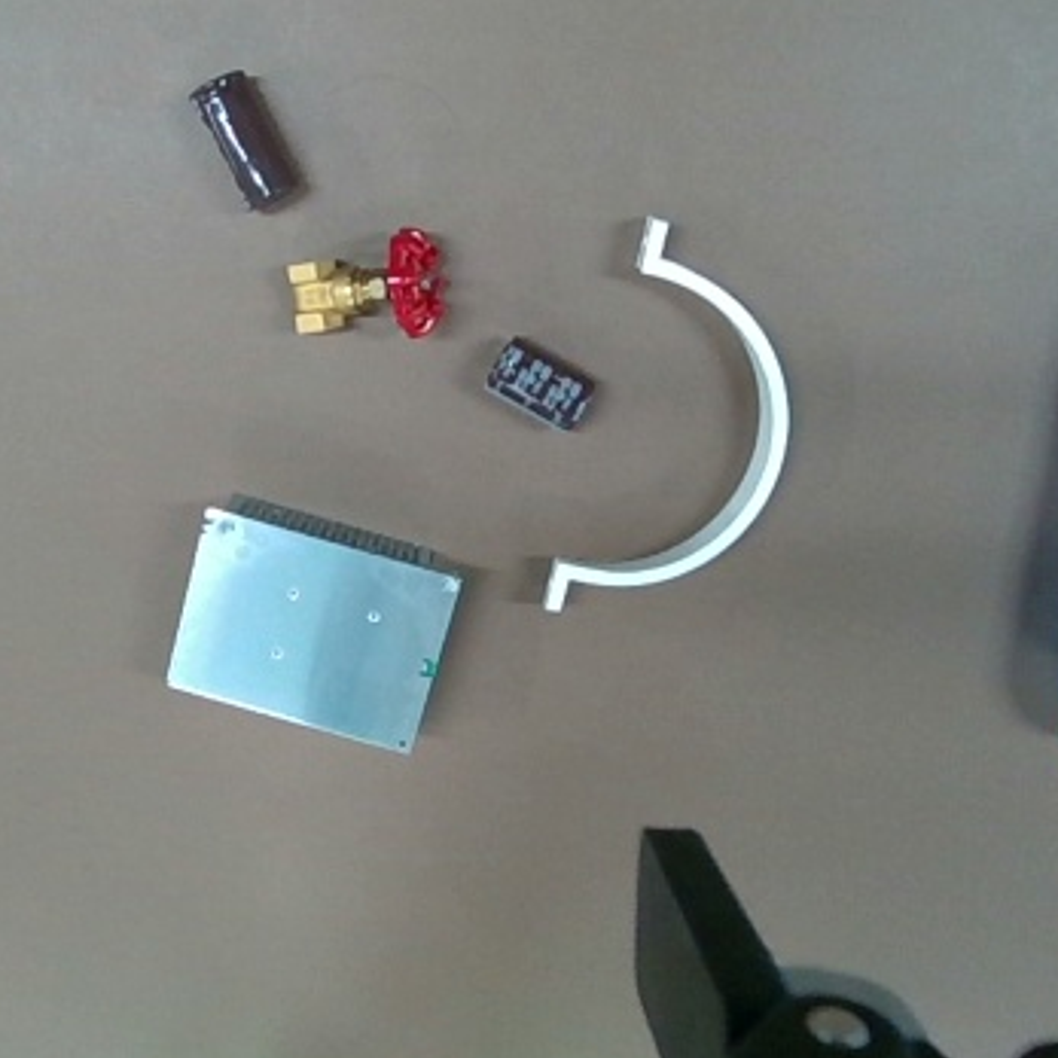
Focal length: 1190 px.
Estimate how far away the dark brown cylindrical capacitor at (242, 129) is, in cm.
54.7
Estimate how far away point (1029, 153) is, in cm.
55.1
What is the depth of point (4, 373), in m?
0.615
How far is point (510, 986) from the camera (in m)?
0.660
